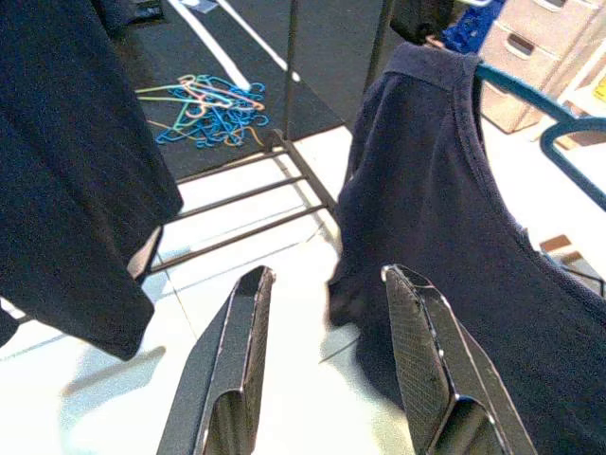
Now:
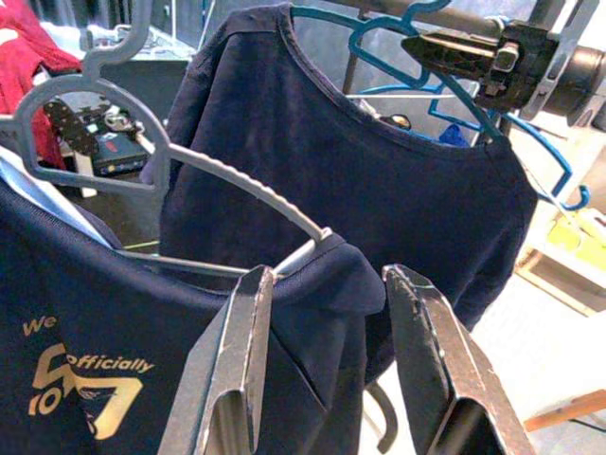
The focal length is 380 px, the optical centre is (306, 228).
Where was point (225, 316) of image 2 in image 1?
on the gripper
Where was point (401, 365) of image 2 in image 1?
on the gripper
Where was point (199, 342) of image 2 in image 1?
on the gripper
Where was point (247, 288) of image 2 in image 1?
on the gripper
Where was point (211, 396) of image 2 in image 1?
on the gripper
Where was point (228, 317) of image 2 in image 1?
on the gripper
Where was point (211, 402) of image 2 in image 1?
on the gripper
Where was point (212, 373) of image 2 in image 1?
on the gripper
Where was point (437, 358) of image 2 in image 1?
on the gripper
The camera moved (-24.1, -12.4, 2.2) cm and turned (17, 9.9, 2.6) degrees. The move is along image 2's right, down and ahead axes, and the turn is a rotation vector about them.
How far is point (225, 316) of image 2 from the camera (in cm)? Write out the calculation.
In image 1: it moves with the camera, so can't triangulate
Depth: about 8.4 cm
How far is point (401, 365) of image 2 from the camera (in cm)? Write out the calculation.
In image 1: it moves with the camera, so can't triangulate
Depth: about 9.0 cm
